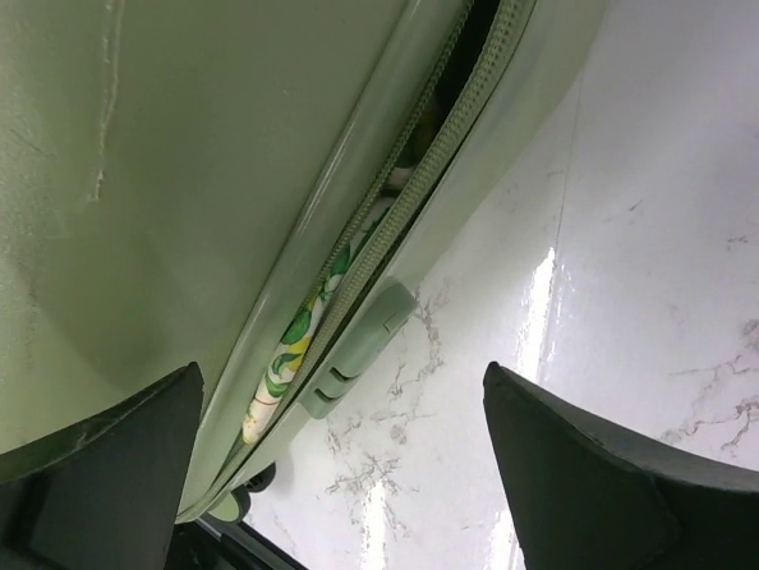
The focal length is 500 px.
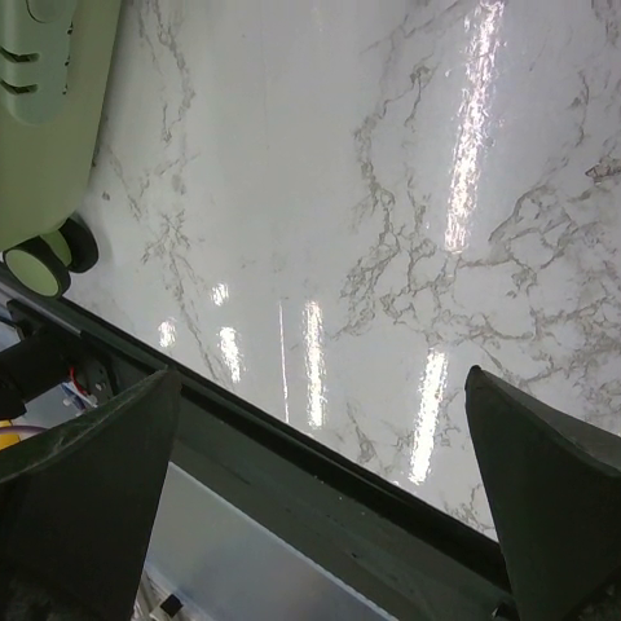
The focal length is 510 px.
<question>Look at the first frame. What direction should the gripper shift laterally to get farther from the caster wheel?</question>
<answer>Right</answer>
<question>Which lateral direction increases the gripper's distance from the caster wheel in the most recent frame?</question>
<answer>Right</answer>
